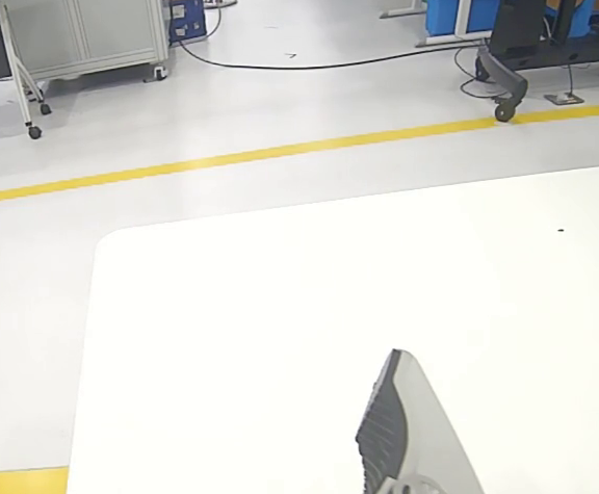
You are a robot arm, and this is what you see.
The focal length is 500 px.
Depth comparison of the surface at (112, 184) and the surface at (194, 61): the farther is the surface at (194, 61).
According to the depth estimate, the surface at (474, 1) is 3.19 metres from the camera.
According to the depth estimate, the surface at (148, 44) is 2.71 metres from the camera.
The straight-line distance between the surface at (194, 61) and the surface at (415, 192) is 2.72 metres.
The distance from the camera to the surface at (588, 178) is 0.56 metres.
